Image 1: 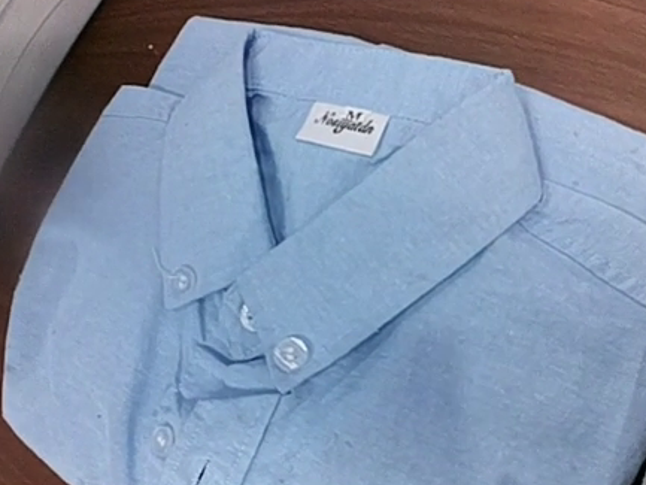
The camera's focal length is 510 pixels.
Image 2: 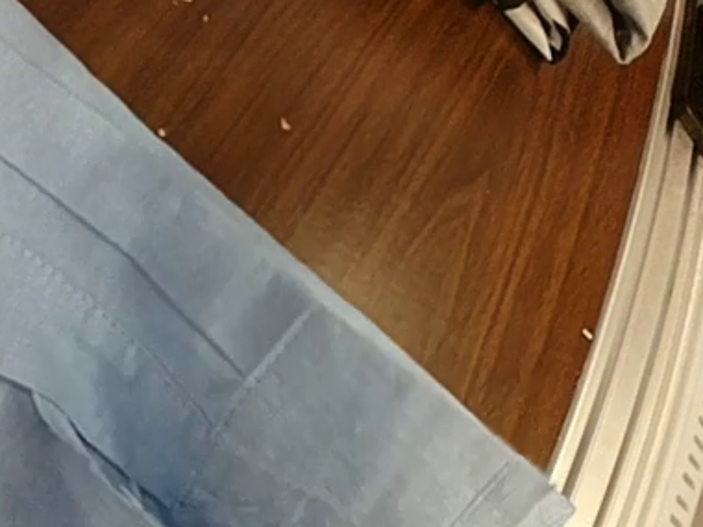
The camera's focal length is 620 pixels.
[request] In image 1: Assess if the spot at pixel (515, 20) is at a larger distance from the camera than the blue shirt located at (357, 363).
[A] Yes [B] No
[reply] A
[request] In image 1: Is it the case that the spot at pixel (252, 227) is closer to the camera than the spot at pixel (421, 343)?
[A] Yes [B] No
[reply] B
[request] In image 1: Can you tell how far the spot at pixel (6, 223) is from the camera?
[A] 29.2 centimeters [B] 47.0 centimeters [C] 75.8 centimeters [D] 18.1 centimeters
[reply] A
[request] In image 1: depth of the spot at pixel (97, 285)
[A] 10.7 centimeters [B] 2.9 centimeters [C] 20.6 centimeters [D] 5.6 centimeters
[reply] C
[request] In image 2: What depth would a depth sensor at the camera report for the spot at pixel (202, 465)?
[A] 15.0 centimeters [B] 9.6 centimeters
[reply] A
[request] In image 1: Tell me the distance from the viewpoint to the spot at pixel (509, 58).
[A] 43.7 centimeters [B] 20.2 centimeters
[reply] B
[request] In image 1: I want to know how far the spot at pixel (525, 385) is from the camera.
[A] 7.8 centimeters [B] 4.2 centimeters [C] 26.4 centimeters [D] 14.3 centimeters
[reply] D
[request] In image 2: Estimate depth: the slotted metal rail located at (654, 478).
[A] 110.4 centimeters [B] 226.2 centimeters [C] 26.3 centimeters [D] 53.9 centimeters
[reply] C
